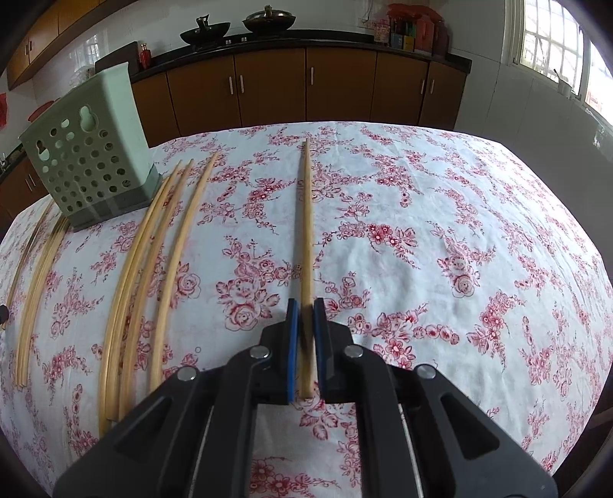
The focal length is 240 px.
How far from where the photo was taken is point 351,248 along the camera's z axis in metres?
0.16

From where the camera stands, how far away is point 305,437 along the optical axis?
87mm

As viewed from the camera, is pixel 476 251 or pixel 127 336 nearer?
pixel 127 336

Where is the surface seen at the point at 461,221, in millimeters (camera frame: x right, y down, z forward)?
(144, -26, 182)

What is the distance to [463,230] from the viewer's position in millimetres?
175

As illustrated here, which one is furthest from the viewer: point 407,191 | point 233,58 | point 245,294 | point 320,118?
point 320,118

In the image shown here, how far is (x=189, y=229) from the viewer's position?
173mm

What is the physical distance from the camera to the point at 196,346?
0.377 ft

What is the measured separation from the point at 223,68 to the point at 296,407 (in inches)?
54.03

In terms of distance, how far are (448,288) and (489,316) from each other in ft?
0.13

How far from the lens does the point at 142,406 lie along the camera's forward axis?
0.05 meters

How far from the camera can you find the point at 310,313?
0.13 m

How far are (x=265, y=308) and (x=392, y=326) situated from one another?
0.07 m

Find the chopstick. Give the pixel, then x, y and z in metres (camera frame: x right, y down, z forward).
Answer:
(307, 337), at (0.001, 0.046, 0.118)

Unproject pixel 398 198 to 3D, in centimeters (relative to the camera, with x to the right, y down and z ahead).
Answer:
(8.6, -4.7, 20.2)

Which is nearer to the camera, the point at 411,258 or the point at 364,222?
the point at 411,258

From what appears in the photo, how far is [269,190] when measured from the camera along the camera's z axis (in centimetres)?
20.4

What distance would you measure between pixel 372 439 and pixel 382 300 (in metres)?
0.10
